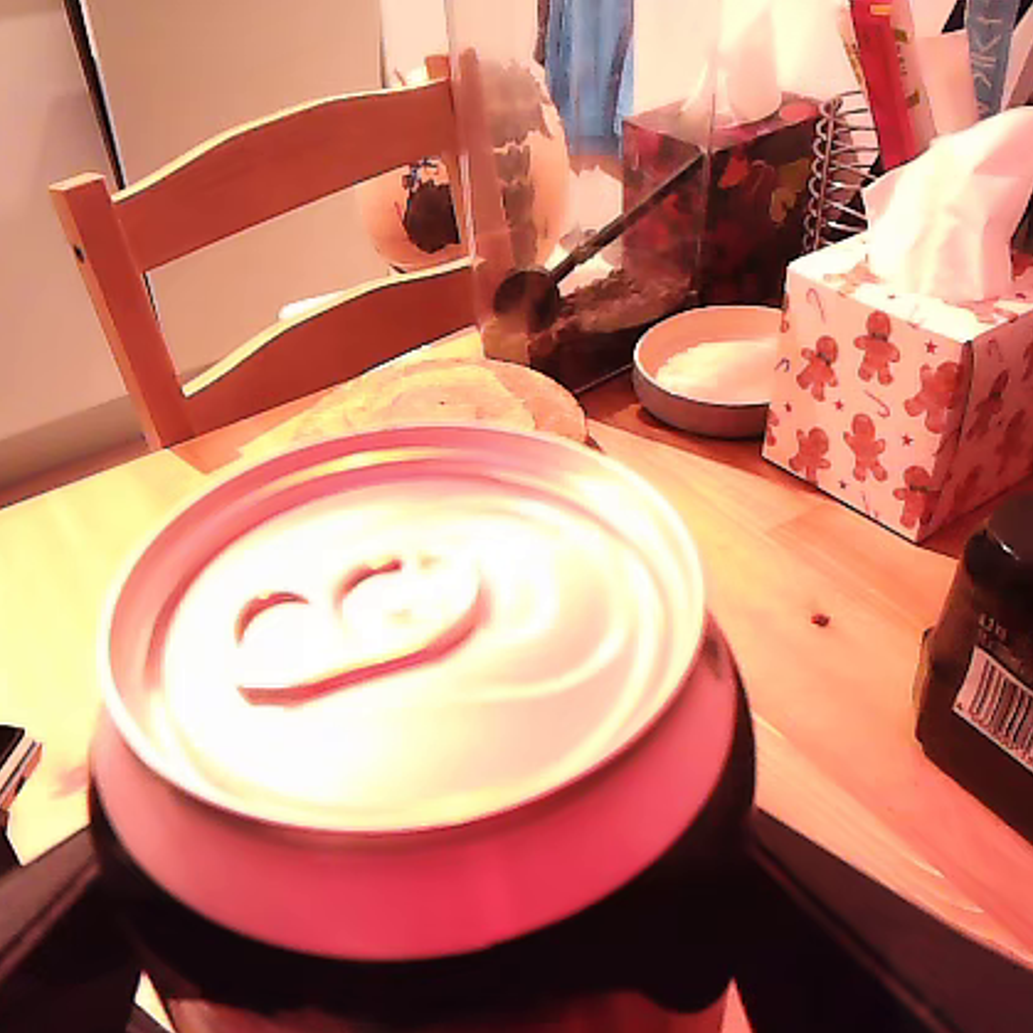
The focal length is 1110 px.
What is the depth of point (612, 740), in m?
0.088
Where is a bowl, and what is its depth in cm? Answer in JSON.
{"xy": [733, 405], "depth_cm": 67.5}
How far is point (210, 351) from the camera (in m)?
1.962
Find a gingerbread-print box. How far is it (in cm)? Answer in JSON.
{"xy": [913, 403], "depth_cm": 56.2}
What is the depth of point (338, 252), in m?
1.977
